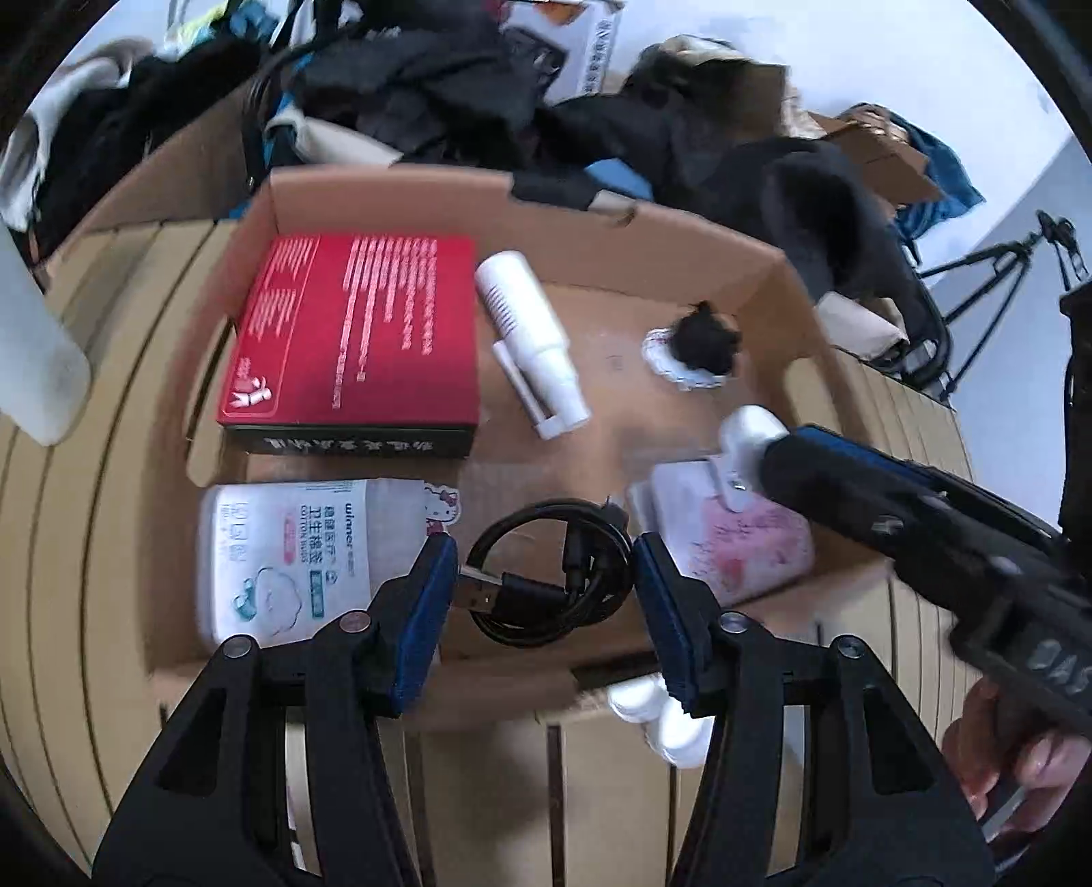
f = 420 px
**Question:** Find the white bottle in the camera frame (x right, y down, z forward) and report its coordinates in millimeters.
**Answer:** -6, -43, 190

